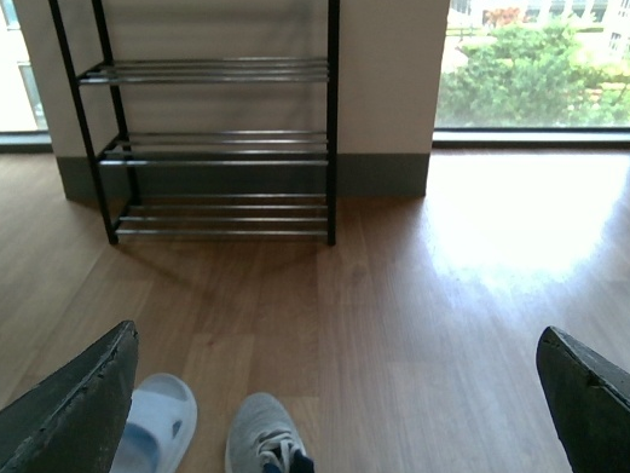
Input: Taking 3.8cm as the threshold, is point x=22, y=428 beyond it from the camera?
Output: yes
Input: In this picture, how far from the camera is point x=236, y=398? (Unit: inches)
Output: 27.1
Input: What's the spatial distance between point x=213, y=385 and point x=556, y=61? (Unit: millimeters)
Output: 1491
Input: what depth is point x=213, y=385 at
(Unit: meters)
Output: 0.707
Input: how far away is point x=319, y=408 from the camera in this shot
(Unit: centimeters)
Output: 68.0
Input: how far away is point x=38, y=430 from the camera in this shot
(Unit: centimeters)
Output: 6.6
